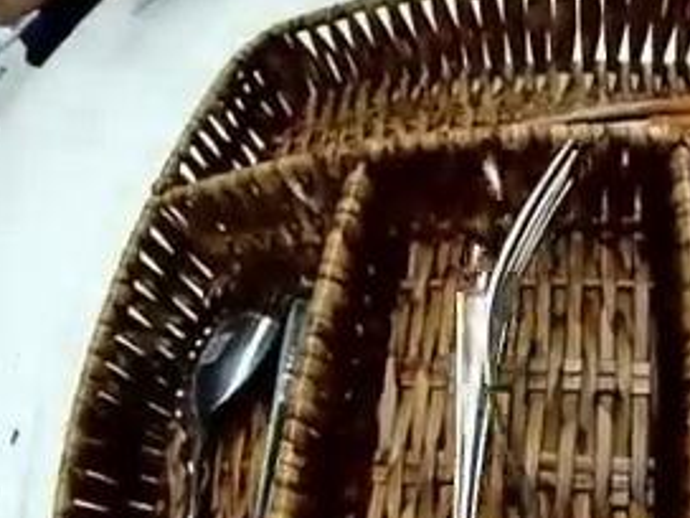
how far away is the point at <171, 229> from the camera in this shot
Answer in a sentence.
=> Along the camera's viewing axis, the point at <171, 229> is 18.7 cm out.
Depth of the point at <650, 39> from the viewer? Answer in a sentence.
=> Relative to the camera, the point at <650, 39> sits at a depth of 17.9 cm.
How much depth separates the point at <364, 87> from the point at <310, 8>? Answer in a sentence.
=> Compared with the point at <364, 87>, the point at <310, 8> is farther from the lens by 11.4 cm.
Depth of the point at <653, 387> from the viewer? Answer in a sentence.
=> Relative to the camera, the point at <653, 387> sits at a depth of 11.8 cm.
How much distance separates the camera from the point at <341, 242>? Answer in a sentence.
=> Along the camera's viewing axis, the point at <341, 242> is 13.7 cm out.
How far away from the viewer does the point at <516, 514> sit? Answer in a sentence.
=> From the viewpoint of this photo, the point at <516, 514> is 11.6 cm away.
